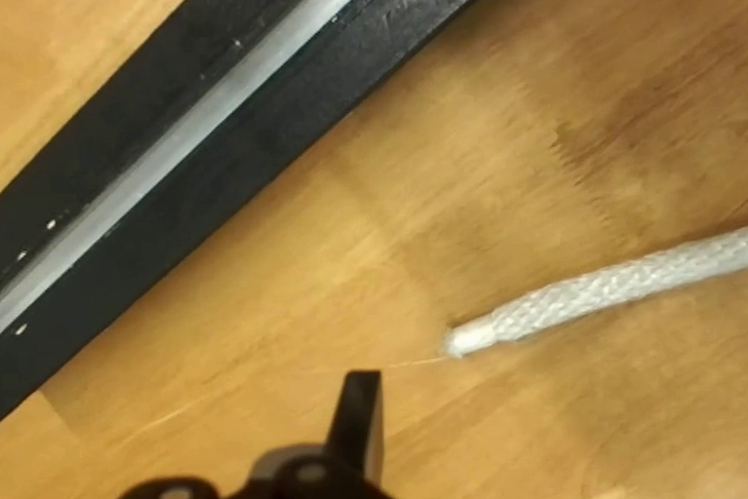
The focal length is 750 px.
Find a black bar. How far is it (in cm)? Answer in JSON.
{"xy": [397, 14], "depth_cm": 26.2}
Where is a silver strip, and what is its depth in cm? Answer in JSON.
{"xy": [119, 204], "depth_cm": 30.7}
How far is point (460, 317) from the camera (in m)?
0.35
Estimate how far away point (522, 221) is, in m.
0.33
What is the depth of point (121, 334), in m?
0.39
